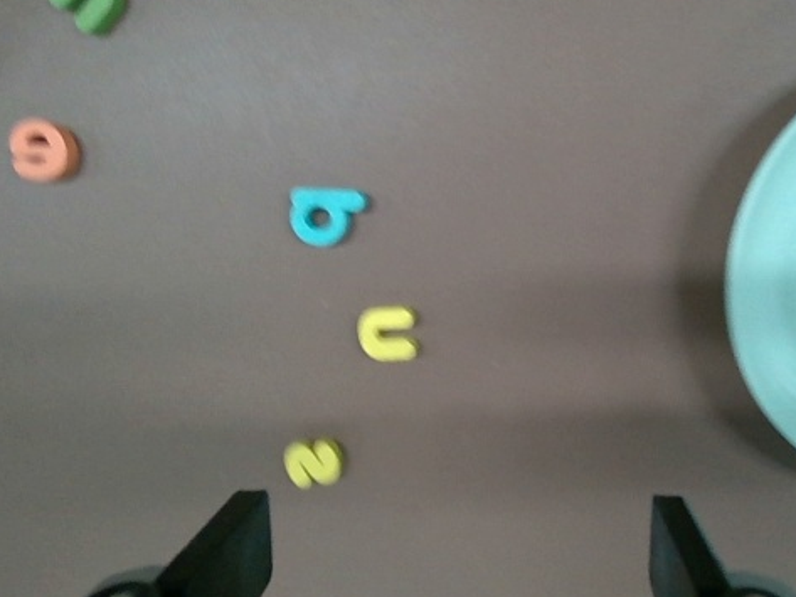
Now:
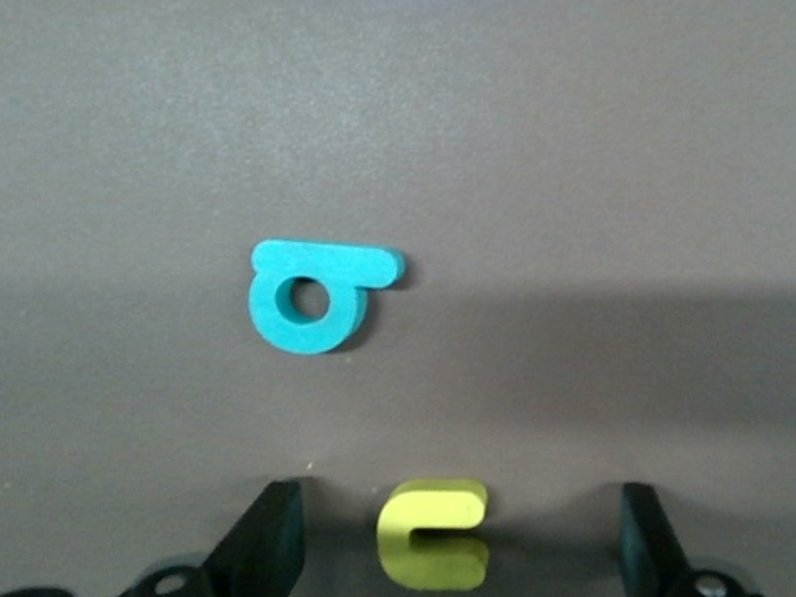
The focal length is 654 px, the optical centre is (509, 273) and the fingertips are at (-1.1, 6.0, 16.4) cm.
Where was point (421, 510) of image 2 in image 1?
[380, 321]
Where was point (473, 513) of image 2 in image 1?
[409, 322]
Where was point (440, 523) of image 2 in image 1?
[391, 327]
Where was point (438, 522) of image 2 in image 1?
[390, 326]
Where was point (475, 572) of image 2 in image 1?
[410, 350]
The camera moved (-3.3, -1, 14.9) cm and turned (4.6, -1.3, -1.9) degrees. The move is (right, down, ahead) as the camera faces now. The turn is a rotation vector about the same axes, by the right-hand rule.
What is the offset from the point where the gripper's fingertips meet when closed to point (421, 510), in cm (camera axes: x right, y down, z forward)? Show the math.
Match in image 1: (380, 321)
Lens distortion: small
Without the rotation = (380, 321) rotated by (-4.6, 1.3, 1.9) degrees = (392, 370)
Shift in y = 370 - 510 = -140 px
Pixels from centre = 370 - 273 = 97 px
Depth = (focal length × move down - pixels from centre × move ahead) / shift = (654 × (-1) - 97 × 14.9) / (-140) = (-654 - 1445.3) / (-140) = -2099.3 / (-140) = 15.0 cm
Right of the camera = (x - centre x) × depth / focal length = (421 - 509) × 15.0 / 654 = -2.0 cm
Down from the camera = (y - centre y) × depth / focal length = (510 - 273) × 15.0 / 654 = 5.4 cm
From the fingertips = (right, down, depth) - fingertips = (-2.0, 5.4, 15.0) - (-1.1, 6.0, 16.4) = (-0.9, -0.6, -1.4) cm
Between the fingers? yes
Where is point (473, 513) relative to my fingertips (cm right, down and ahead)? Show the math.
Match in image 1: (409, 322)
Lens distortion: small
Without the rotation = (409, 322) rotated by (-4.6, 1.3, 1.9) degrees = (421, 372)
Shift in y = 372 - 513 = -141 px
Pixels from centre = 372 - 273 = 99 px
Depth = (focal length × move down - pixels from centre × move ahead) / shift = (654 × (-1) - 99 × 14.9) / (-141) = (-654 - 1475.1) / (-141) = -2129.1 / (-141) = 15.1 cm
Right of the camera = (x - centre x) × depth / focal length = (473 - 509) × 15.1 / 654 = -0.8 cm
Down from the camera = (y - centre y) × depth / focal length = (513 - 273) × 15.1 / 654 = 5.5 cm
From the fingertips = (right, down, depth) - fingertips = (-0.8, 5.5, 15.1) - (-1.1, 6.0, 16.4) = (0.3, -0.5, -1.3) cm
Between the fingers? yes
